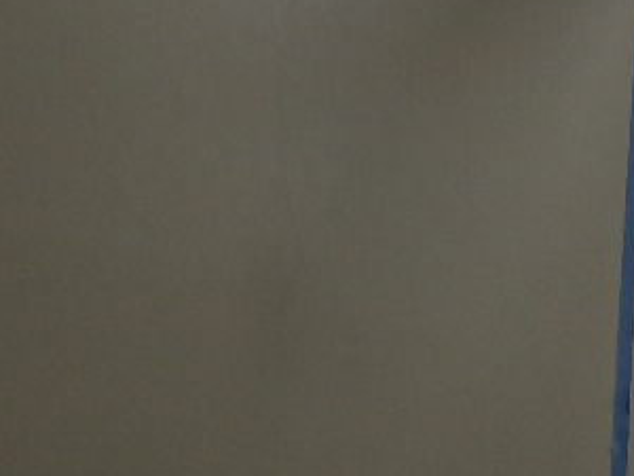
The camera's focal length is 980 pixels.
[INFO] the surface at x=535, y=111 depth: 43.4 centimetres
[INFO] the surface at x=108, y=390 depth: 31.5 centimetres
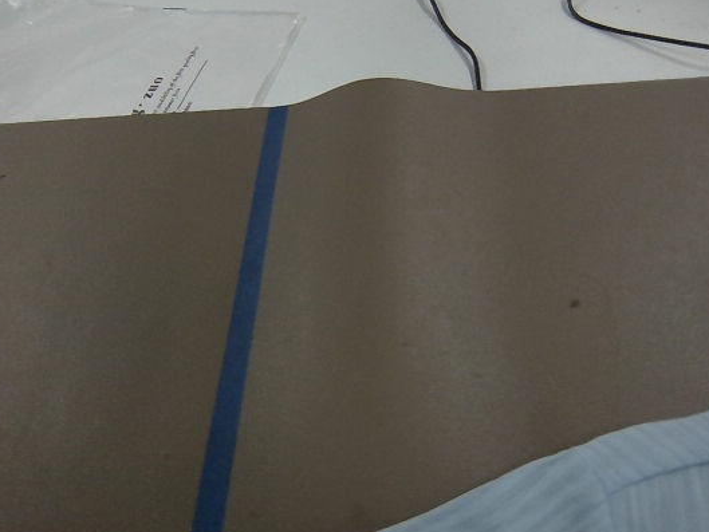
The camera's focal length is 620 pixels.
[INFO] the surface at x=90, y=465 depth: 20.8 centimetres
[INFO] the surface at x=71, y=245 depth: 27.0 centimetres
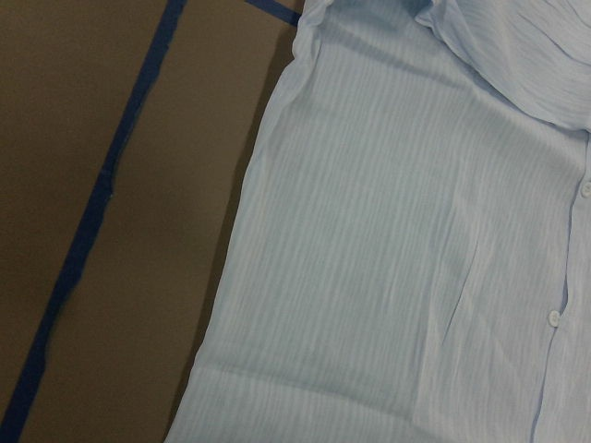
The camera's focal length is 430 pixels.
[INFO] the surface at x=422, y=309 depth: 28.7 centimetres
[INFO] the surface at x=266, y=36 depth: 26.8 centimetres
